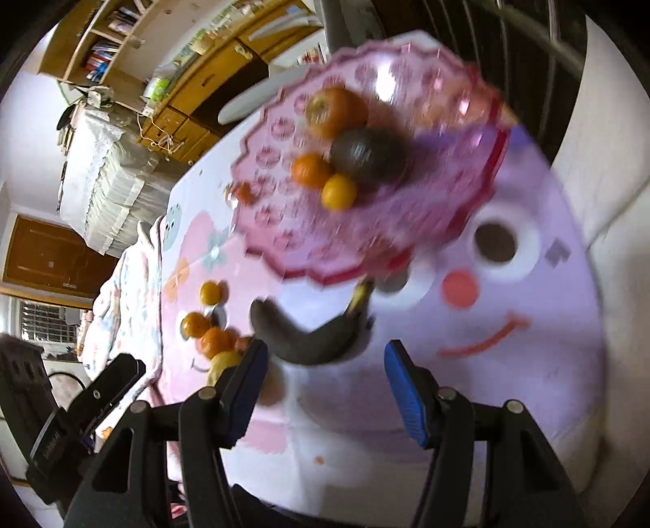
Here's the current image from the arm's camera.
Query: How much depth separates the surface at 284,293 from the surface at 131,196? A rough figure will do.
Result: 38 in
